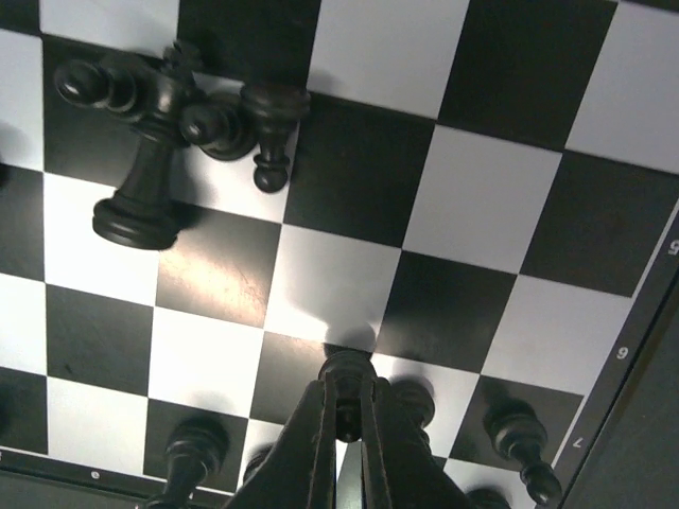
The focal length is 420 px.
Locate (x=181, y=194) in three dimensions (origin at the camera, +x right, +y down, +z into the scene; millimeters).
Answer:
(-39, -16, 106)

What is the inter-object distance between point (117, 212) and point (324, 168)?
0.048 metres

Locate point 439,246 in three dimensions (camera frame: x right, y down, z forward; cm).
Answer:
(2.7, -0.2, 10.7)

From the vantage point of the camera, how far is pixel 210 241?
0.359ft

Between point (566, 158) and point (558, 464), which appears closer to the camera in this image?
point (566, 158)

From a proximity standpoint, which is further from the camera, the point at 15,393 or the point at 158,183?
the point at 15,393

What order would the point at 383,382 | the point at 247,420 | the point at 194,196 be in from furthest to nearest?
the point at 247,420, the point at 194,196, the point at 383,382

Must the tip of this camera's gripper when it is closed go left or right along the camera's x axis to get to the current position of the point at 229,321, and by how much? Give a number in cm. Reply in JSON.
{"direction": "left", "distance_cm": 3.2}

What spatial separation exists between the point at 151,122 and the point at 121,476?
0.118 meters

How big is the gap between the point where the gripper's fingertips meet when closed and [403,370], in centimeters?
2.9

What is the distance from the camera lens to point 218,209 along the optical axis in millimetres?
106

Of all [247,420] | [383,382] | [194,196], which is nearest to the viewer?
[383,382]

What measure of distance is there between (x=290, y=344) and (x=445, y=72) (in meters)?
0.080

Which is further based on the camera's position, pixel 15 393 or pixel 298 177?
pixel 15 393

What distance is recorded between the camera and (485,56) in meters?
0.093

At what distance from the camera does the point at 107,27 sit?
0.309 feet

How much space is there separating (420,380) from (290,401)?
39 millimetres

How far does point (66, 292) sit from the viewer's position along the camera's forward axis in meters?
0.116

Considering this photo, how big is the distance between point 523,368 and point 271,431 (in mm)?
77

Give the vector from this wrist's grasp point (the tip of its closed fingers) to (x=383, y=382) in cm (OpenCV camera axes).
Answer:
(0.7, -0.7, -1.0)

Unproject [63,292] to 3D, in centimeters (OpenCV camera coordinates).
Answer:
(-7.7, 1.0, 11.6)

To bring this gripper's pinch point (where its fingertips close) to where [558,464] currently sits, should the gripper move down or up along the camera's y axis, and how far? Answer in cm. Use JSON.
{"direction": "down", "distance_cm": 3.2}

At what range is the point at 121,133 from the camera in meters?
0.101

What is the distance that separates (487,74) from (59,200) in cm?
11.1

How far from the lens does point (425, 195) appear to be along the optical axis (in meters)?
0.103

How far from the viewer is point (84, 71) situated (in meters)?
0.078

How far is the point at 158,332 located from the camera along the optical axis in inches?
4.67
